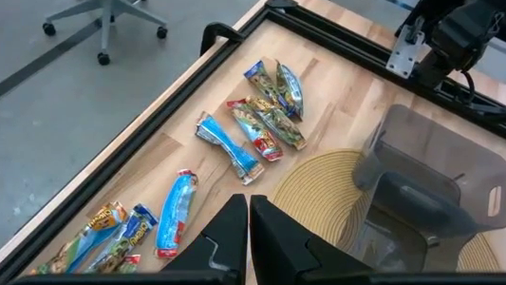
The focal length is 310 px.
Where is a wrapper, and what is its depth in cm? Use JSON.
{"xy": [210, 131], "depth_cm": 48.6}
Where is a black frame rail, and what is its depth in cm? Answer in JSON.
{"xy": [281, 11], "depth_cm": 69.4}
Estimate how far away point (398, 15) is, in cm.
234.9
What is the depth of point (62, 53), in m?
1.674
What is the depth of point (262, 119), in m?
0.535
